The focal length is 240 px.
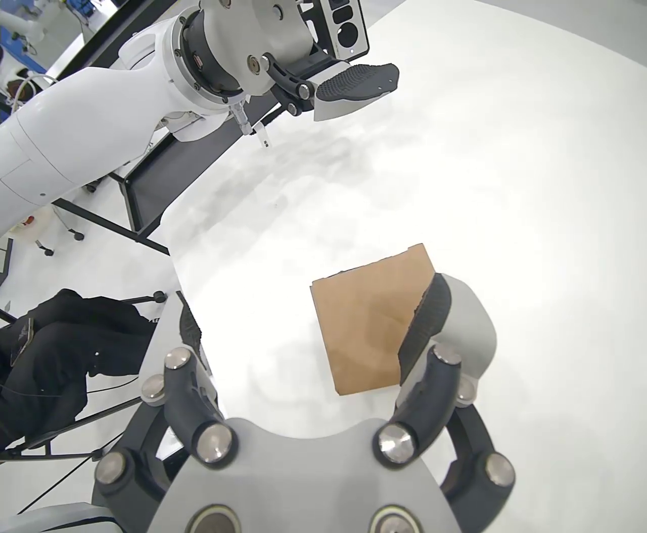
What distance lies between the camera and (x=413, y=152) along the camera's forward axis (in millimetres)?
288

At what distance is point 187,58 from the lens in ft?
0.61

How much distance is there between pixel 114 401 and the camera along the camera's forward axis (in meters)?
0.90

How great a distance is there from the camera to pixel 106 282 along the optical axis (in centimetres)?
130.7

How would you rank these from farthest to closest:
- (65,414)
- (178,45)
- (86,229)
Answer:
(86,229) > (65,414) > (178,45)

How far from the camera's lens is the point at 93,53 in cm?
62.6

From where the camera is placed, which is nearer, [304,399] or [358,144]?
[304,399]

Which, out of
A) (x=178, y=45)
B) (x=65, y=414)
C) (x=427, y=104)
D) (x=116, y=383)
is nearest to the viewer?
(x=178, y=45)

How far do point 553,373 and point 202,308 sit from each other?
37.0cm

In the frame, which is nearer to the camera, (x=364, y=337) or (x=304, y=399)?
(x=364, y=337)

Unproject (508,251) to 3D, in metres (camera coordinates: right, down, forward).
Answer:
(0.179, -0.012, 0.219)

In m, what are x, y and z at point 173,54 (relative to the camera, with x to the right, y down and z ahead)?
(-0.118, -0.174, 0.188)

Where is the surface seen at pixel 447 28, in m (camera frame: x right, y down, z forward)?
(0.199, -0.358, 0.334)

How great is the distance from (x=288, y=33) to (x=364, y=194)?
17.5cm

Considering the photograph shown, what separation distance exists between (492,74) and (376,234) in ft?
0.86

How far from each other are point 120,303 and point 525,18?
3.901 feet

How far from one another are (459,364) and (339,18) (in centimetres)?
28.3

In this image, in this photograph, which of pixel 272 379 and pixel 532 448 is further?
pixel 272 379

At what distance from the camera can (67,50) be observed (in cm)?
205.2

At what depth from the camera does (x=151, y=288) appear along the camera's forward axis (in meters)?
1.18

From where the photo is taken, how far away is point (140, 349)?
0.77m

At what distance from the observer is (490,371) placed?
195 mm

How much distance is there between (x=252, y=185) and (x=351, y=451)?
36.6cm
